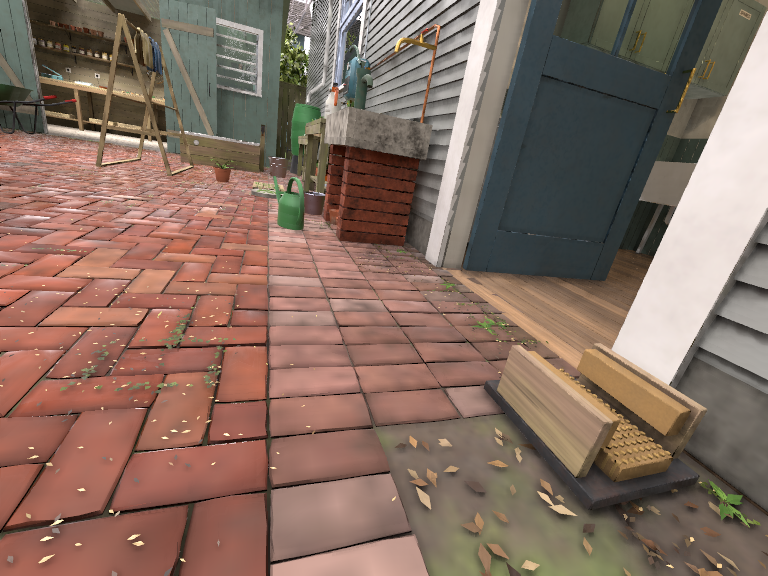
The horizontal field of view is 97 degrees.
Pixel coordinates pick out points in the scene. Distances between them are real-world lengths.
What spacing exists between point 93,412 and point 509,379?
0.802 metres

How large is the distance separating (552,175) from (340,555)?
1.842 m

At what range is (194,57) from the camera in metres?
5.191

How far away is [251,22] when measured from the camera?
17.673ft

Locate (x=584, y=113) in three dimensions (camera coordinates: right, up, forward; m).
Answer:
(0.977, 0.850, 1.661)

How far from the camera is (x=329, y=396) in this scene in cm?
72.9

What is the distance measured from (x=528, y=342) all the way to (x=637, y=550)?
2.168ft

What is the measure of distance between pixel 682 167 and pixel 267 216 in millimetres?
3342

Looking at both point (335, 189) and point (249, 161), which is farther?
point (249, 161)

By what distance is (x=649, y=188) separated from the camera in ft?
10.072

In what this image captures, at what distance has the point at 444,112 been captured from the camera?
181.8 centimetres

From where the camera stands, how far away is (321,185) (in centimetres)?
281.8

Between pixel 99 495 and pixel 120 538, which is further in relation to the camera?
pixel 99 495

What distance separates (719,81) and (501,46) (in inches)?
108.96

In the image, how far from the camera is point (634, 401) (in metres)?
0.714

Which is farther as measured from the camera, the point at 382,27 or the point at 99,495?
the point at 382,27

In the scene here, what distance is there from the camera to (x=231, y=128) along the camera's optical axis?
19.190 feet

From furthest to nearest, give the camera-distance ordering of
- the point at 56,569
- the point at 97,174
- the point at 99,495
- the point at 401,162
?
the point at 97,174 > the point at 401,162 > the point at 99,495 > the point at 56,569

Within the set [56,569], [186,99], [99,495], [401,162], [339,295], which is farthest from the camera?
[186,99]

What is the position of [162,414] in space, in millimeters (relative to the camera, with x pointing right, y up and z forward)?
(-397, -227, 612)

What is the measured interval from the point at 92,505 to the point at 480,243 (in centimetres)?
167.4

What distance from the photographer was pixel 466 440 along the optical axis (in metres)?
0.684

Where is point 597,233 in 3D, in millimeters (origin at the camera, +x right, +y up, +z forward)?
(1233, 315, 1969)
